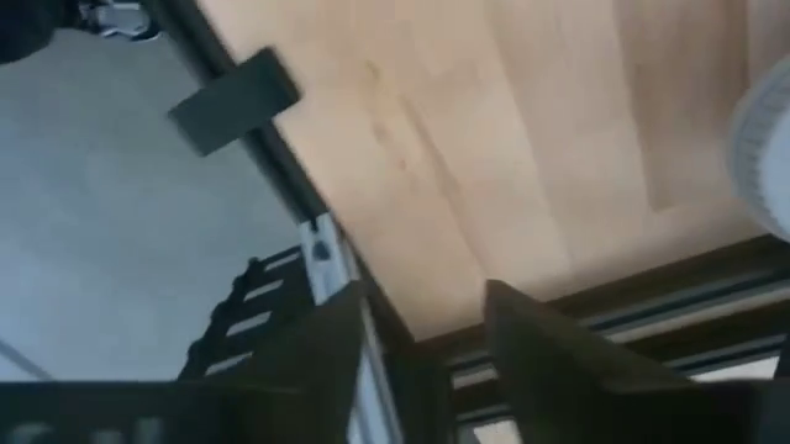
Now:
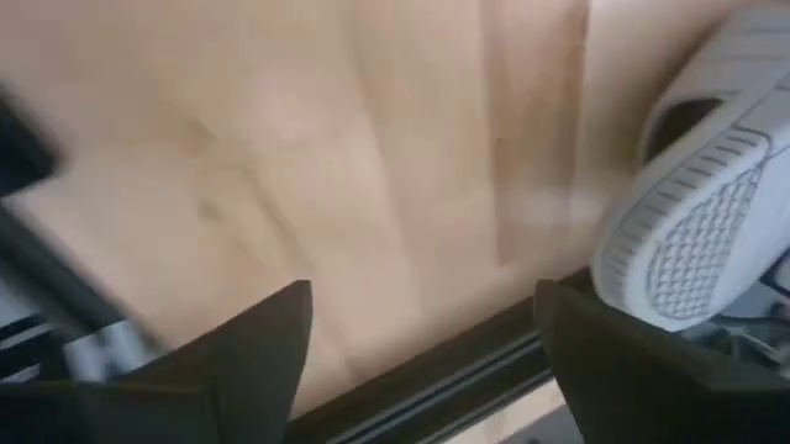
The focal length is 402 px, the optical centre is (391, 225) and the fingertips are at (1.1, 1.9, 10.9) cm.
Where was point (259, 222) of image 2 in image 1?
[415, 143]
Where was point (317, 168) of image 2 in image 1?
[459, 99]
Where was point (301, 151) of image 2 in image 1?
[445, 84]
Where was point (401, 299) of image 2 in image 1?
[546, 245]
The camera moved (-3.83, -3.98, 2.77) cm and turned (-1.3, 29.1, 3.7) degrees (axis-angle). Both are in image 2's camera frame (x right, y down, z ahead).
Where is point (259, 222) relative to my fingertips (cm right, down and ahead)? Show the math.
Match in image 1: (415, 143)
Lens distortion: small
With the camera's turn undone = (415, 143) rotated by (1.3, -29.1, -3.7) degrees = (191, 129)
Parallax in y = 129 - 222 = -93 px
Pixels from centre = 129 - 225 = -96 px
Depth = (focal length * move down - pixels from centre * move ahead) / parallax = (402 * (-3.98) - (-96) * 2.77) / (-93) = (-1599.96 - (-265.92)) / (-93) = -1334.04 / (-93) = 14.3 cm
Right of the camera = (x - centre x) * depth / focal length = (259 - 391) * 14.3 / 402 = -4.7 cm
Down from the camera = (y - centre y) * depth / focal length = (222 - 225) * 14.3 / 402 = -0.1 cm
From the fingertips = (right, down, depth) - fingertips = (-4.7, -0.1, 14.3) - (1.1, 1.9, 10.9) = (-5.8, -2.0, 3.4) cm
Between the fingers? no
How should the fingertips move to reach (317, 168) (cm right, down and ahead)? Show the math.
Match in image 1: (459, 99)
Lens distortion: small
With the camera's turn undone = (459, 99) rotated by (1.3, -29.1, -3.7) degrees = (239, 85)
Parallax in y = 85 - 168 = -83 px
Pixels from centre = 85 - 225 = -140 px
Depth = (focal length * move down - pixels from centre * move ahead) / parallax = (402 * (-3.98) - (-140) * 2.77) / (-83) = (-1599.96 - (-387.8)) / (-83) = -1212.16 / (-83) = 14.6 cm
Right of the camera = (x - centre x) * depth / focal length = (317 - 391) * 14.6 / 402 = -2.7 cm
Down from the camera = (y - centre y) * depth / focal length = (168 - 225) * 14.6 / 402 = -2.1 cm
From the fingertips = (right, down, depth) - fingertips = (-2.7, -2.1, 14.6) - (1.1, 1.9, 10.9) = (-3.8, -4.0, 3.7) cm
Between the fingers? no
